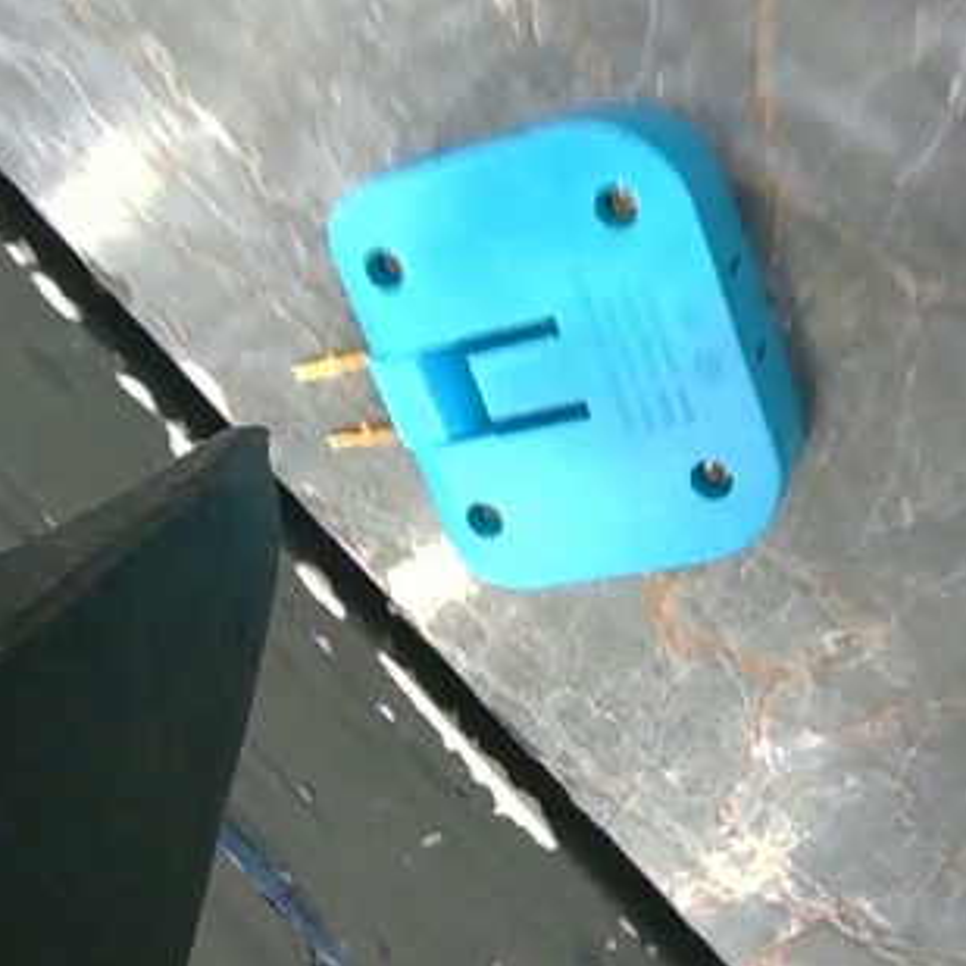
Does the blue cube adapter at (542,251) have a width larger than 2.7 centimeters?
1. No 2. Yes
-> 2
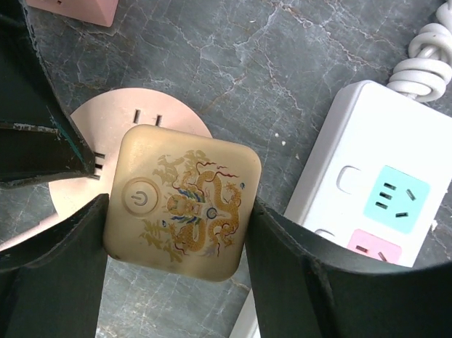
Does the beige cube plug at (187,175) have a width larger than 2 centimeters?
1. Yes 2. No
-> 1
